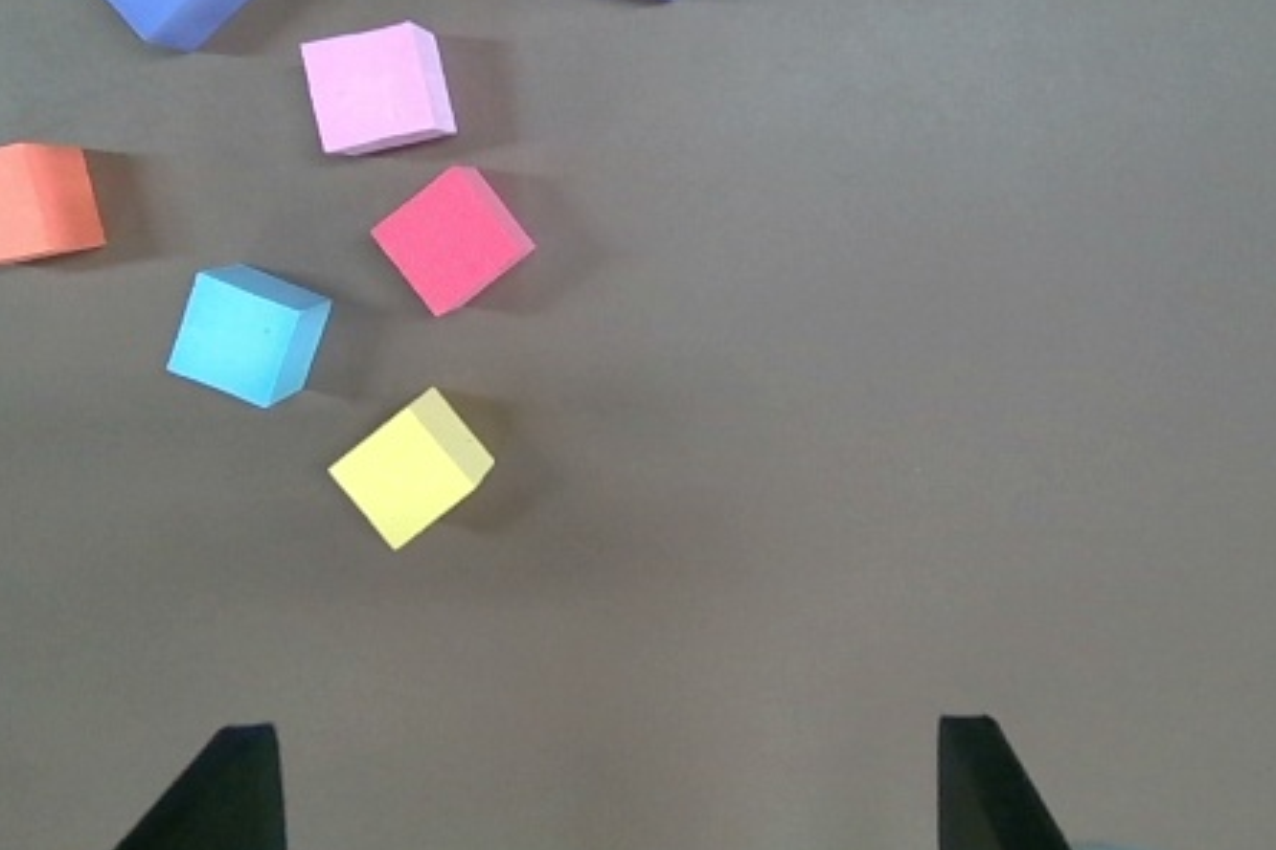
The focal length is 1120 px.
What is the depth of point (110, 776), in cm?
71.8
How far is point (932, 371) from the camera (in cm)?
67.3
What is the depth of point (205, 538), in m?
0.696
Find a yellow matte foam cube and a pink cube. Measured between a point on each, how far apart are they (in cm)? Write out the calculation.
Yellow matte foam cube: at (421, 460), depth ≈ 62.3 cm
Pink cube: at (375, 84), depth ≈ 59.9 cm
Gap across the image ≈ 20.7 cm
Depth gap = 62.3 − 59.9 = 2.4 cm
Straight-line distance = √(gap across the image² + depth gap²) = √(20.7² + 2.4²) = 20.8 cm
